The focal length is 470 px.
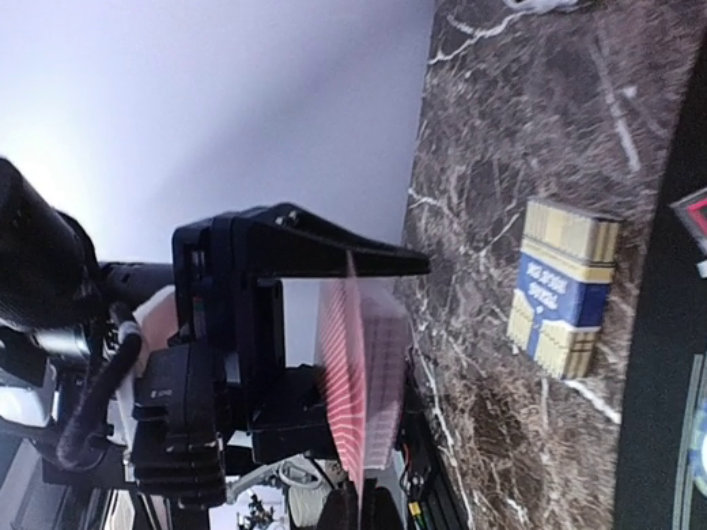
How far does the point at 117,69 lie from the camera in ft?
1.632

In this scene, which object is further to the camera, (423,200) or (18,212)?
(423,200)

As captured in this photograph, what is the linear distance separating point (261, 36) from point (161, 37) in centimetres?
12.6

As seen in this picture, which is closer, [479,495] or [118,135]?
[479,495]

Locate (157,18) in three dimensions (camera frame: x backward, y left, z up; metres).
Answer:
(-0.480, 0.240, 0.301)

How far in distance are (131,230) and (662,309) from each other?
60.9cm

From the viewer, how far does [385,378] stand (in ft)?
0.493

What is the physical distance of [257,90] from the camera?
1.764 feet

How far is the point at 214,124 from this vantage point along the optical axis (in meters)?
0.547

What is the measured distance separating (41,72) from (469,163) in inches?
21.26

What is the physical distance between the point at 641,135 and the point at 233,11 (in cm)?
47.9

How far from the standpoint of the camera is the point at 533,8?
265 millimetres

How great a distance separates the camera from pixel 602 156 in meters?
0.222

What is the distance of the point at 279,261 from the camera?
17.4 cm

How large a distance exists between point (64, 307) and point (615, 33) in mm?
301

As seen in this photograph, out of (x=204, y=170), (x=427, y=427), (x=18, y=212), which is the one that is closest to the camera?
(x=18, y=212)

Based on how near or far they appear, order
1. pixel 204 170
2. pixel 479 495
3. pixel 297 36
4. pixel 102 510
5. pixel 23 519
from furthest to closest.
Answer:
pixel 102 510, pixel 23 519, pixel 204 170, pixel 297 36, pixel 479 495

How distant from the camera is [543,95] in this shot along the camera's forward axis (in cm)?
27.7

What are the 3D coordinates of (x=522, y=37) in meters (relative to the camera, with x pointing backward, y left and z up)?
(-0.298, -0.123, 0.167)

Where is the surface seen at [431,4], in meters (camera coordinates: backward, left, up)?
(-0.519, -0.098, 0.328)

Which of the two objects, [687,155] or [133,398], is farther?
[687,155]

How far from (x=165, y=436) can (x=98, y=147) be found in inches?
21.66

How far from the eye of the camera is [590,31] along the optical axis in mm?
222
